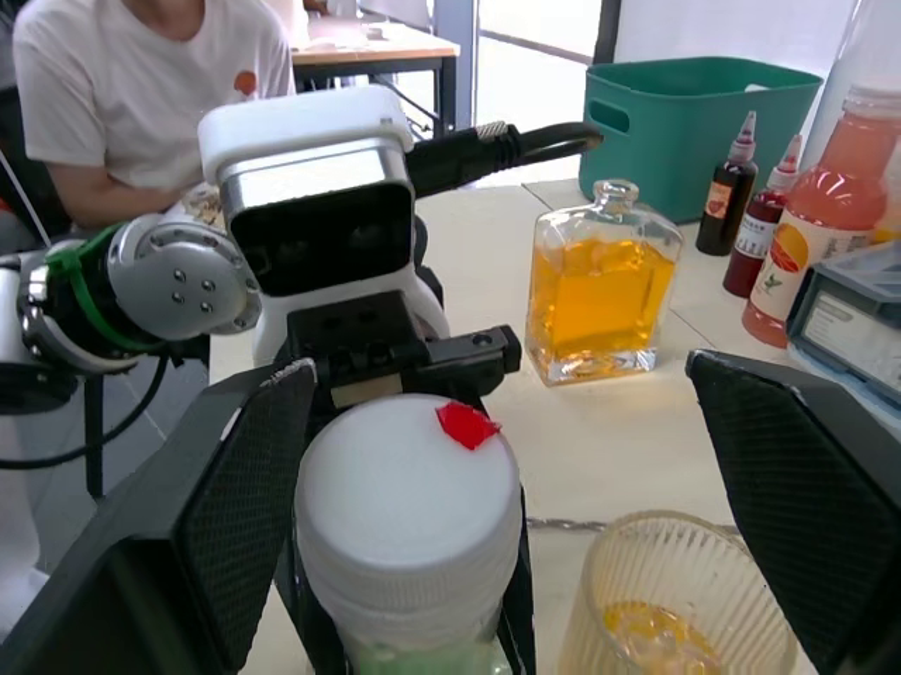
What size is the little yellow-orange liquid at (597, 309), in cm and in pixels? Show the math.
True span ≈ 9.1 cm
Edges: (529, 307), (660, 312)
Apparent span = √((660 - 529)² + (312 - 307)²) = 131 px
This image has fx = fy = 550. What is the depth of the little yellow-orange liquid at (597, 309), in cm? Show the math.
Depth = focal length · true span / apparent span = 550 · 9.1 / 131 = 38.2 cm
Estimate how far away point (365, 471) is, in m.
0.094
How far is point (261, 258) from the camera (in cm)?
11.9
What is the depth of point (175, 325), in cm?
24.6
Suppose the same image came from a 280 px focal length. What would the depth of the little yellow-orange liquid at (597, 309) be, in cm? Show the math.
Depth = focal length · true span / apparent span = 280 · 9.1 / 131 = 19.5 cm
